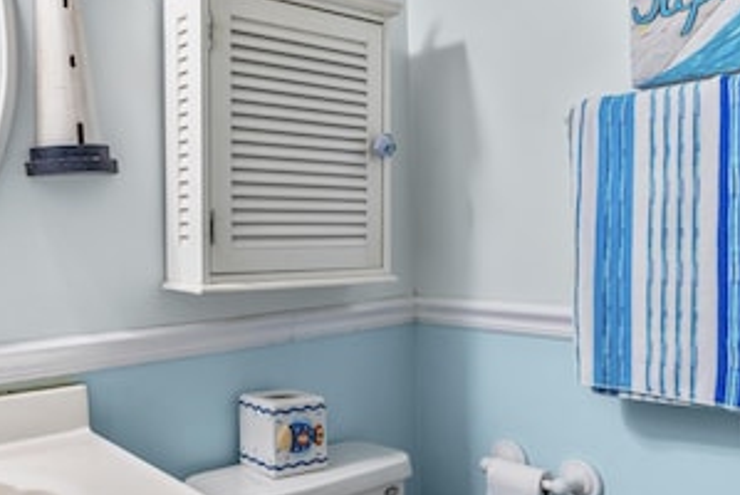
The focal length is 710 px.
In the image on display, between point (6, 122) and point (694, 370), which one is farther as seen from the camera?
point (694, 370)

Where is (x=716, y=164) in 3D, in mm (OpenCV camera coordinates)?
(518, -132, 1233)

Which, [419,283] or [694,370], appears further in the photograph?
[419,283]

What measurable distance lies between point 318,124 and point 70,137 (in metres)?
0.49

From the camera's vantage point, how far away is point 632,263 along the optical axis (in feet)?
4.39

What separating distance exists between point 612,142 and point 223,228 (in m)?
0.69

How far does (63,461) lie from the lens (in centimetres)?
100

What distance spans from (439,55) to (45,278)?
1.02m

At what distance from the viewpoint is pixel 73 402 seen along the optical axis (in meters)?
1.12

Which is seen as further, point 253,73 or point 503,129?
point 503,129

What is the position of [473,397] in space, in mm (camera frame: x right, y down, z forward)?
(210, 326, 1652)

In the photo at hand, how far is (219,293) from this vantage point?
1308 millimetres

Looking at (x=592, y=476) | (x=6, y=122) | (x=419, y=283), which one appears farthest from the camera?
(x=419, y=283)

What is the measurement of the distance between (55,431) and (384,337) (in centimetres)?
80

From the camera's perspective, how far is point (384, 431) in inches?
66.4

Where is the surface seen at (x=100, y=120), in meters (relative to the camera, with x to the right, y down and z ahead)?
(-0.47, -0.22, 1.17)

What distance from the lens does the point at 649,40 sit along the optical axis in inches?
52.7

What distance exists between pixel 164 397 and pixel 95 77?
1.96 feet

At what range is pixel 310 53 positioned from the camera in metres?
1.36

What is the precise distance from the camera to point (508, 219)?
1.58 metres

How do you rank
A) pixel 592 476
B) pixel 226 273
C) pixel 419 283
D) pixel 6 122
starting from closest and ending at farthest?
pixel 6 122, pixel 226 273, pixel 592 476, pixel 419 283

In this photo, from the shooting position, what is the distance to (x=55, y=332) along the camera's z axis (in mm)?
1132

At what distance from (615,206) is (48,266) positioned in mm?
987
